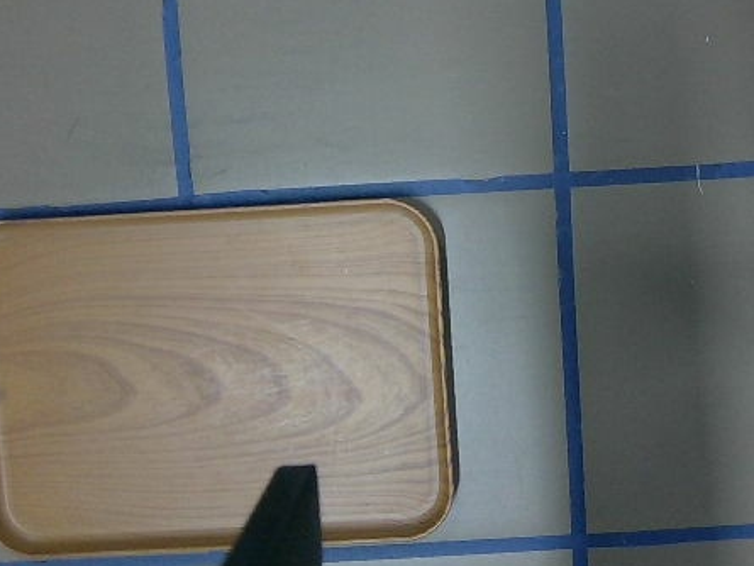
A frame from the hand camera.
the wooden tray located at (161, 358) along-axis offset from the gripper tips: 13.7 in
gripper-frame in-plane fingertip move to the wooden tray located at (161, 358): 9.0 in to the left, then 3.3 in down
